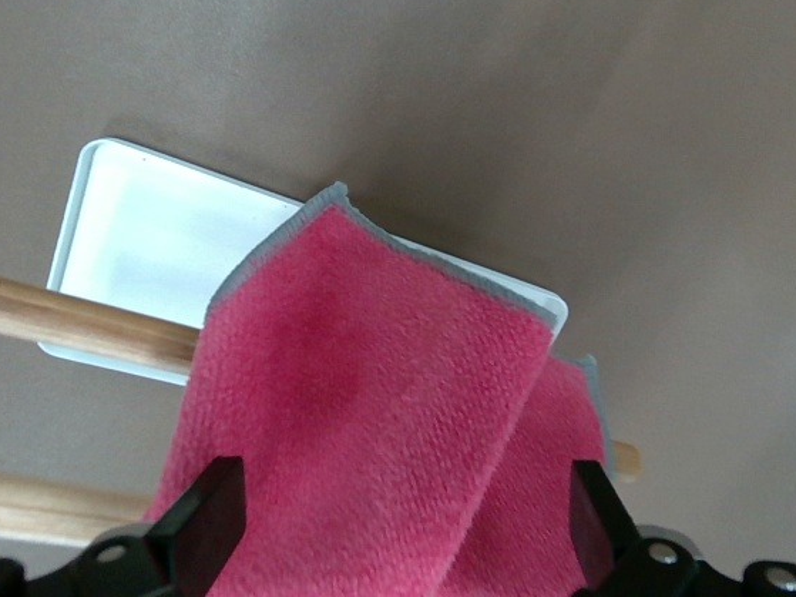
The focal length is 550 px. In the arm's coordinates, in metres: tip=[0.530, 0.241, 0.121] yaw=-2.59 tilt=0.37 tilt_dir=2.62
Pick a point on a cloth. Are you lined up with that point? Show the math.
Cloth: at (406, 425)
Where the gripper would land: (409, 470)
Gap right in the image: about 0.000 m
Gap up in the image: about 0.025 m
Image right, in the arm's axes = (cos(yaw), sin(yaw)) = (cos(-2.59), sin(-2.59)) = (-0.852, -0.524)
Image up, in the arm's axes = (-sin(yaw), cos(yaw)) = (0.524, -0.852)
Move = gap right * image right + gap up * image up = 0.000 * (-0.852, -0.524) + 0.025 * (0.524, -0.852) = (0.013, -0.021) m
New position = tip + move = (0.530, 0.241) + (0.013, -0.021) = (0.543, 0.220) m
Distance to move = sqrt(0.013^2 + (-0.021)^2) = 0.025 m
Lined up (within 0.02 m)? 0.025 >= 0.02, so no
